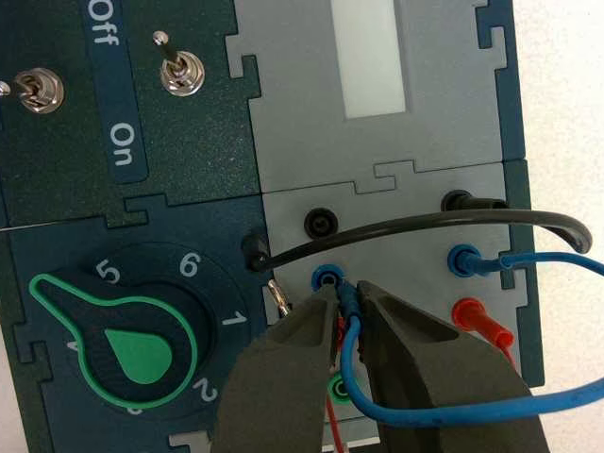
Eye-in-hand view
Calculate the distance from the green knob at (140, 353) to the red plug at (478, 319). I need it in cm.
13 cm
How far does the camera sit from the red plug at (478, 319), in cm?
15 cm
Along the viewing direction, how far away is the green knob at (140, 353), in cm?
14 cm
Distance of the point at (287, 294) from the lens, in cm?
16 cm
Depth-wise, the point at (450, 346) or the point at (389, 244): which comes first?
The point at (450, 346)
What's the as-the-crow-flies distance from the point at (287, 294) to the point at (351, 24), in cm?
11 cm
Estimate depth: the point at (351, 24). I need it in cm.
15 cm
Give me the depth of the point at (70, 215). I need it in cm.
16 cm
